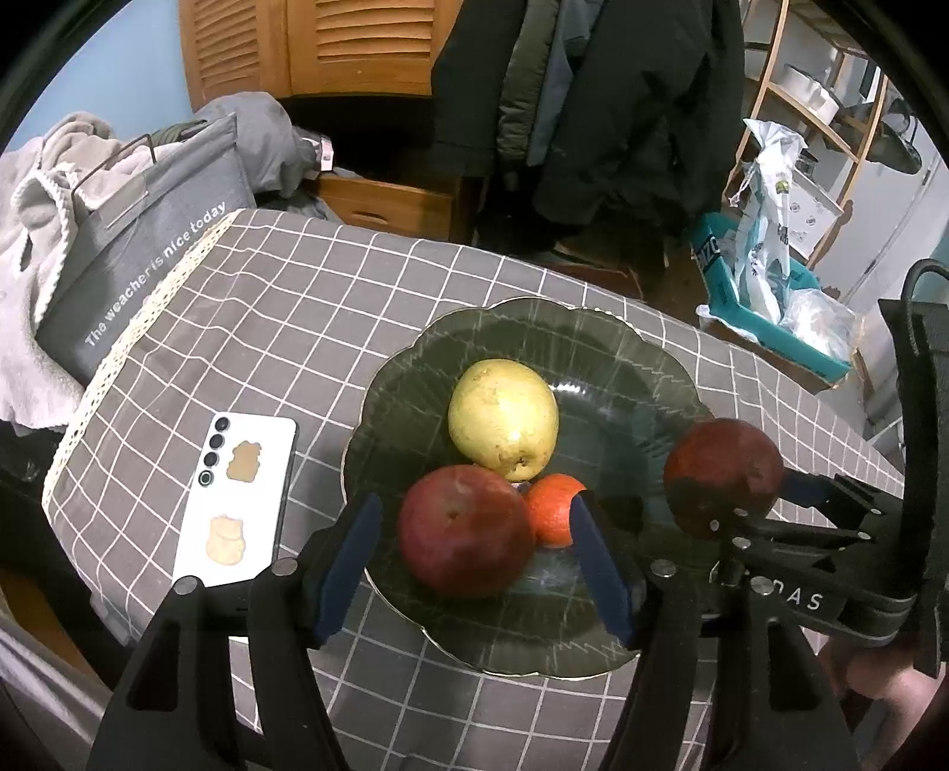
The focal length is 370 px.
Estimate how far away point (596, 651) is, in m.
0.170
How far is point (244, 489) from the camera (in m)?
0.203
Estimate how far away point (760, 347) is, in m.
0.424
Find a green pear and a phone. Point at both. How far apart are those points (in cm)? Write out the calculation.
Green pear: pixel (502, 408), depth: about 19.9 cm
Phone: pixel (232, 520), depth: about 18.9 cm
Gap in the image plane: about 18.7 cm
Depth gap = 19.9 - 18.9 = 1.0 cm
Distance = sqrt(gap in the image plane^2 + depth gap^2) = sqrt(18.7^2 + 1.0^2) = 18.7 cm
